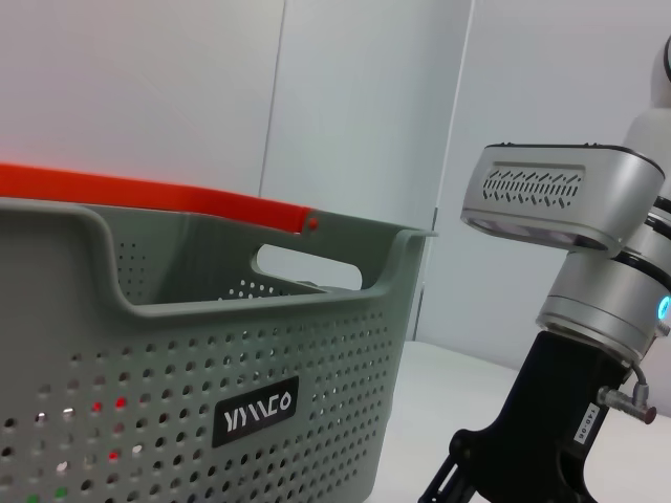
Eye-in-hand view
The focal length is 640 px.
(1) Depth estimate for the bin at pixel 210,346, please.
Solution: about 27.3 cm
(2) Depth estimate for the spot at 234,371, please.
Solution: about 28.8 cm
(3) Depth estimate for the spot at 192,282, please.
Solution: about 56.4 cm
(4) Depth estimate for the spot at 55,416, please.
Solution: about 22.4 cm
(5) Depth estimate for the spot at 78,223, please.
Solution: about 21.0 cm
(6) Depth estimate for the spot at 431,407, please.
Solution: about 68.0 cm
